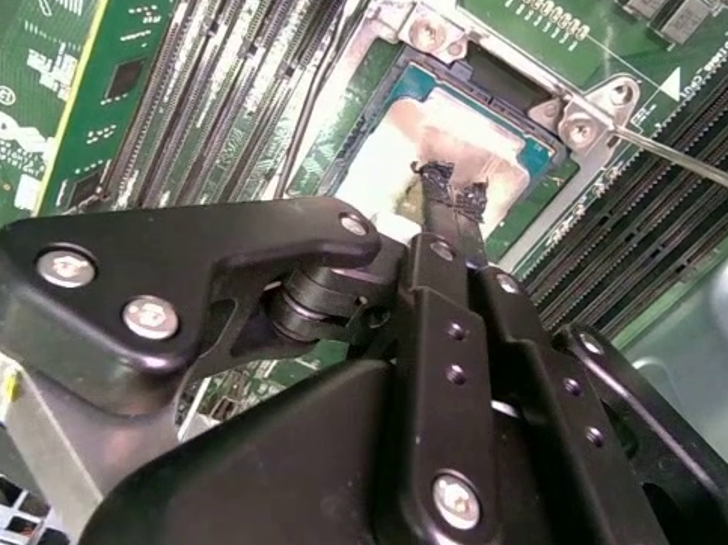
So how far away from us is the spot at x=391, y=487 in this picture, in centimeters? It's about 6.4 centimeters away.
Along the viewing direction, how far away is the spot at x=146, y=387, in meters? It's roughly 0.069 meters from the lens.
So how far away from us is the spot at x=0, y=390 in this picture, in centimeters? The camera is 7.5 centimeters from the spot at x=0, y=390.
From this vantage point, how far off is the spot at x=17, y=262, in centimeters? The depth is 6.9 centimeters.
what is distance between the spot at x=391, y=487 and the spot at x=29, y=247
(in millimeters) approx 50 millimeters
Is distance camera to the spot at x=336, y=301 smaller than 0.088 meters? No
